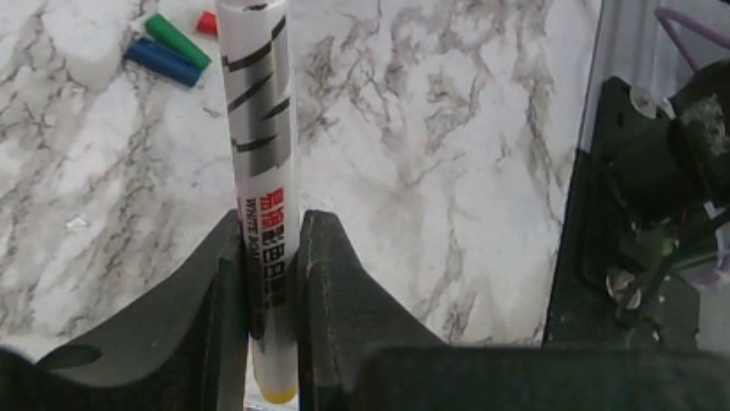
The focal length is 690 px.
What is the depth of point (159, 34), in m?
0.389
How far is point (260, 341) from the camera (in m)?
0.126
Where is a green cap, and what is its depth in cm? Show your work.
Pixel: (166, 32)
Edges: (148, 20), (206, 63)
Size in the image = sqrt((206 - 148)**2 + (63 - 20)**2) = 72 px
True size ~ 4.0 cm
Depth = focal length * true size / size in the image = 690 * 4.0 / 72 = 38.3 cm
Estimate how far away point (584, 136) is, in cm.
53.5
